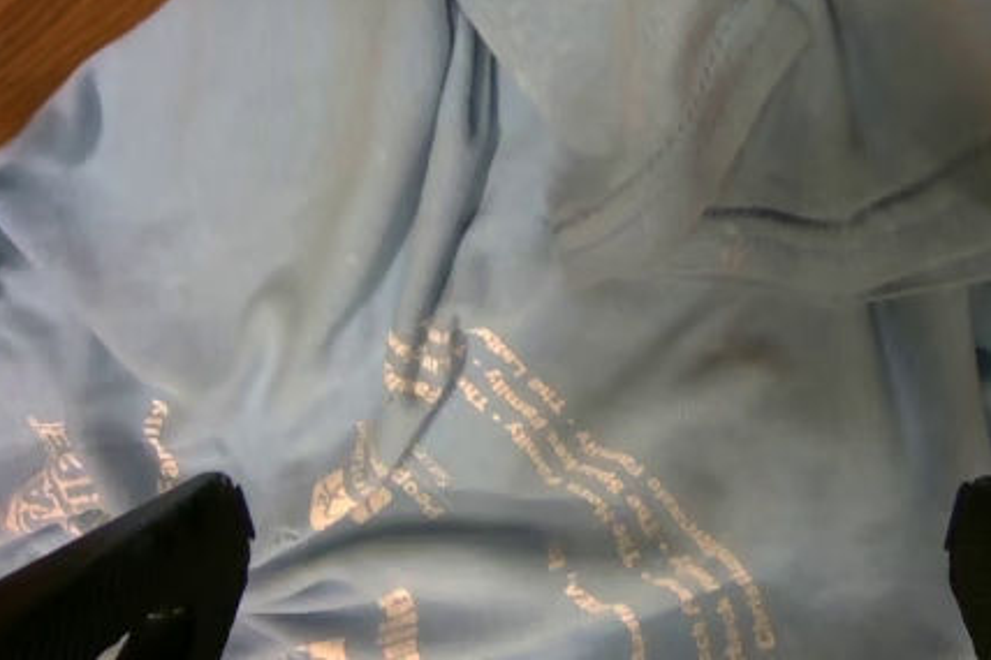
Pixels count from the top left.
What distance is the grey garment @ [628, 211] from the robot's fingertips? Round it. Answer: 0.10 m
